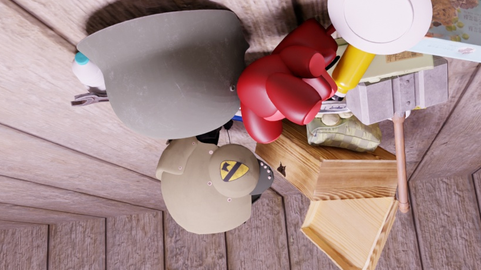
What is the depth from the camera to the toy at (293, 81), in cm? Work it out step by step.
Edges: (242, 121), (337, 46)
Actual span across the line of sight ≈ 17.4 cm
Span in the image = sqrt((337 - 242)^2 + (121 - 46)^2) = 121 px
Focal length ≈ 540 px
Distance from the camera = focal length * actual span / span in the image = 540 * 17.4 / 121 = 77.7 cm
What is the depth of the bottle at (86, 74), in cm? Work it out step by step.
Edges: (73, 60), (105, 88)
Actual span across the line of sight ≈ 6.8 cm
Span in the image = sqrt((105 - 73)^2 + (88 - 60)^2) = 43 px
Distance from the camera = focal length * actual span / span in the image = 540 * 6.8 / 43 = 85.4 cm
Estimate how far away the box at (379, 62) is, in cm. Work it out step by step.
Edges: (336, 51), (433, 68)
Actual span across the line of sight ≈ 15.9 cm
Span in the image = sqrt((433 - 336)^2 + (68 - 51)^2) = 98 px
Distance from the camera = focal length * actual span / span in the image = 540 * 15.9 / 98 = 87.6 cm
